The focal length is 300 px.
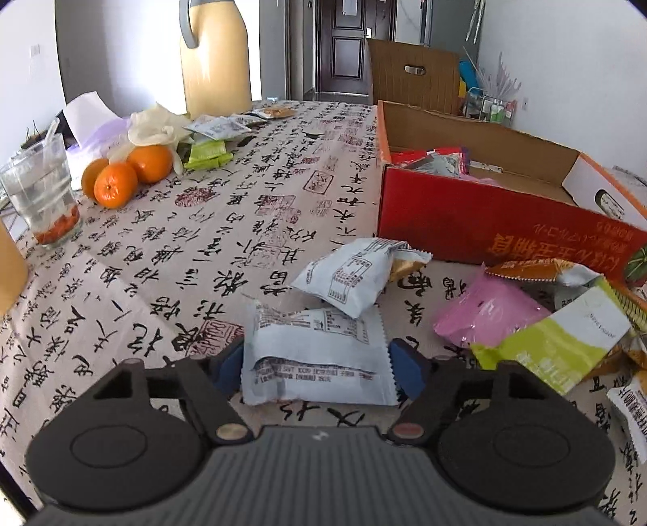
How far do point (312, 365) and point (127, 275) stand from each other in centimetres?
16.8

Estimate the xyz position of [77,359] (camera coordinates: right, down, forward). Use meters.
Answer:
(-0.164, 0.060, 0.147)

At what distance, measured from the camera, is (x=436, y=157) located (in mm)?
276

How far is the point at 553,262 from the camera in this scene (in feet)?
0.486

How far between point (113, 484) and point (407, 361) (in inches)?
4.28

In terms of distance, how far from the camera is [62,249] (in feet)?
0.747

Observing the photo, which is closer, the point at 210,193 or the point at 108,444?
the point at 108,444

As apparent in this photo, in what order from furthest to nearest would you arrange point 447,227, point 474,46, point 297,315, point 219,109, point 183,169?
point 474,46 > point 219,109 > point 183,169 > point 447,227 > point 297,315

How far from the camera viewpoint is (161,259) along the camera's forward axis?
219 millimetres

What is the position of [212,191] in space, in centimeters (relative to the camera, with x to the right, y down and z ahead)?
(-11.3, -8.1, 29.5)

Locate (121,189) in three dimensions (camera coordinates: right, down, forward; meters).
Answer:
(-0.214, -0.086, 0.264)

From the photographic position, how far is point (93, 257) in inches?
8.50

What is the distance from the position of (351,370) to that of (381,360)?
0.71 inches

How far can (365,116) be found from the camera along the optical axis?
0.522 metres

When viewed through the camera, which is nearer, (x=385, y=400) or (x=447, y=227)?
(x=385, y=400)

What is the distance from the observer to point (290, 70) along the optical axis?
10.033 feet

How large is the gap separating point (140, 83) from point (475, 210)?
3.481 metres

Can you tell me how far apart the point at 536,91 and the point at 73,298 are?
2.117 m

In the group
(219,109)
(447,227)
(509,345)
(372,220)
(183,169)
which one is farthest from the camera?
(219,109)

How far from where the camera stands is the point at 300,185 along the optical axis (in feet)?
0.995

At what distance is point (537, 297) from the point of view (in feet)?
0.607

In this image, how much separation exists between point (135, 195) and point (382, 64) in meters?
1.019

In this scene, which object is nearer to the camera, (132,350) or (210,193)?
(132,350)
